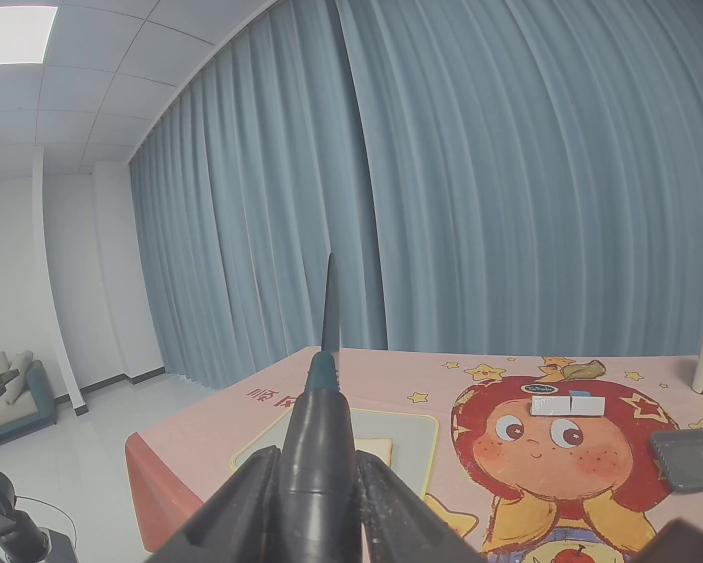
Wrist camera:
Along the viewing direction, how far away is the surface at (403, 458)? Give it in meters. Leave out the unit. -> 0.28
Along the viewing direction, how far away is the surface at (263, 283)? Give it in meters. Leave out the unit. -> 1.62
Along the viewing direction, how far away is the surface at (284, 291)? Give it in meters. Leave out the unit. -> 1.54
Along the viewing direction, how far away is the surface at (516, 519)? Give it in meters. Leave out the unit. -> 0.16
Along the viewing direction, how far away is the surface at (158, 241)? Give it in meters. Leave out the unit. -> 2.33
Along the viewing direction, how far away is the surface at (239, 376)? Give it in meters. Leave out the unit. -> 1.90
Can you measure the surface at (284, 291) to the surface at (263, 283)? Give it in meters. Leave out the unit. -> 0.19
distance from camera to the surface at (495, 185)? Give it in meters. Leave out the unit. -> 0.95
